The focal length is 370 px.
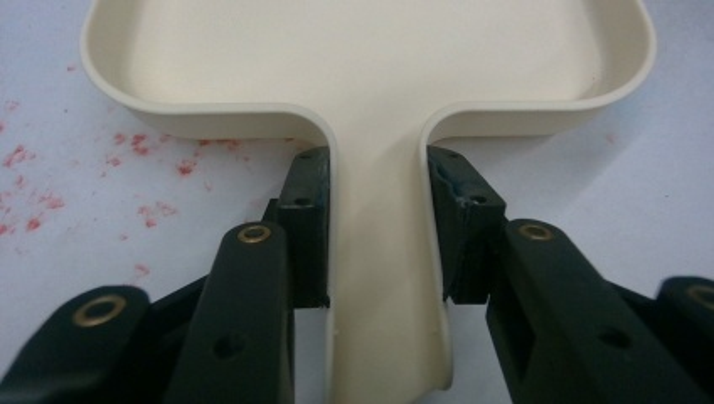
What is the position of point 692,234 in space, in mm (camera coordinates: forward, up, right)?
(120, -11, 111)

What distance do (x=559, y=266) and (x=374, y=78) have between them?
0.080 meters

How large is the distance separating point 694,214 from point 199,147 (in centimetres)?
17.1

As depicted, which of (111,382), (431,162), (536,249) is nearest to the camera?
(111,382)

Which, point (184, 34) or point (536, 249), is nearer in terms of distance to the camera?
point (536, 249)

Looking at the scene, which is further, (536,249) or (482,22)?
(482,22)

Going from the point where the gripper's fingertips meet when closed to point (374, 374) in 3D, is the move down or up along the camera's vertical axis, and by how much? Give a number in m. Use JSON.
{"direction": "down", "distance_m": 0.047}

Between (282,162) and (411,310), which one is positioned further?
(282,162)

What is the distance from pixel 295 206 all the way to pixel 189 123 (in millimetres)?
51

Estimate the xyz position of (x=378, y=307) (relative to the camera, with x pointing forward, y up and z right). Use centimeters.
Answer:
(9.4, -2.7, 0.5)

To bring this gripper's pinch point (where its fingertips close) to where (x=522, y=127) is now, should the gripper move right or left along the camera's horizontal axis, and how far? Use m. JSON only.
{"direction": "right", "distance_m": 0.044}

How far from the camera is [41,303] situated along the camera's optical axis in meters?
0.115

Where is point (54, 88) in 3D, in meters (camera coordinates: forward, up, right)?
(0.135, 0.042, -0.113)

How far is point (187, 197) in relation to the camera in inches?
4.88

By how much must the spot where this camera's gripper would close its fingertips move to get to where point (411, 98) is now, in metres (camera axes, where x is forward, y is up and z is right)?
(0.006, 0.028, 0.012)

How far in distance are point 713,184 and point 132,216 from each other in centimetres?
19.8

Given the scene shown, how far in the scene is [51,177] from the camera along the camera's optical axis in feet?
0.413

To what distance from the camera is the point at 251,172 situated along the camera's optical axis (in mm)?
126

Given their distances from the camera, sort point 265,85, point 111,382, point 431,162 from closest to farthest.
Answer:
point 111,382
point 431,162
point 265,85

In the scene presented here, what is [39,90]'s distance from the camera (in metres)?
0.135

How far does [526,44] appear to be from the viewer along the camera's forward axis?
0.122 m

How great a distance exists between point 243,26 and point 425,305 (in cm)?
10.9

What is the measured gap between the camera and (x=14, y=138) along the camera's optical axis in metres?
0.130

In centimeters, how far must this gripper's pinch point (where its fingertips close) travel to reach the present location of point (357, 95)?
3.0

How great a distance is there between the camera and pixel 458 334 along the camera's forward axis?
0.359 ft

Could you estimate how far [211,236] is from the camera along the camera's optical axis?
0.395ft

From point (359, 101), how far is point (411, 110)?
1.6 centimetres
